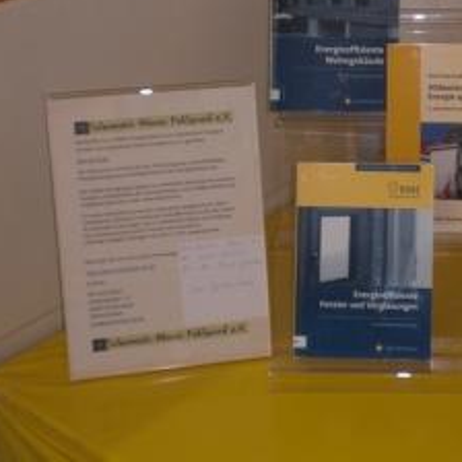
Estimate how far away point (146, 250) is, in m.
1.326
